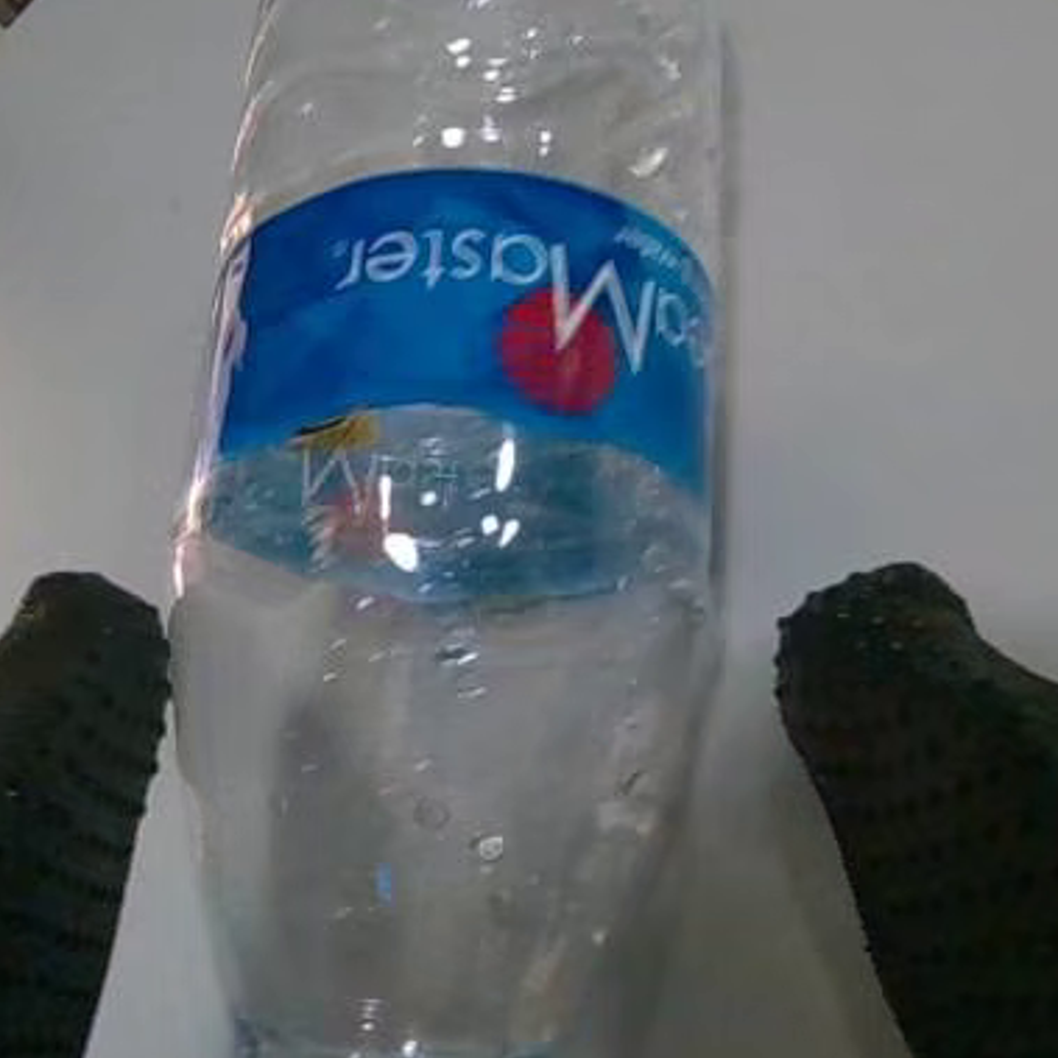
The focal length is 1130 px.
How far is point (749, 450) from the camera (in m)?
0.125
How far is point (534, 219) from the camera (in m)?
0.101
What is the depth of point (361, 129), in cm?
11.3
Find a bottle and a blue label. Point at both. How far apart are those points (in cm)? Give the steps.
Bottle: pixel (448, 640), depth ≈ 9.4 cm
Blue label: pixel (509, 297), depth ≈ 9.9 cm
Gap in the image plane ≈ 3.0 cm
Depth gap = 9.9 − 9.4 = 0.5 cm
Total distance = √(gap in the image plane² + depth gap²) = √(3.0² + 0.5²) = 3.0 cm
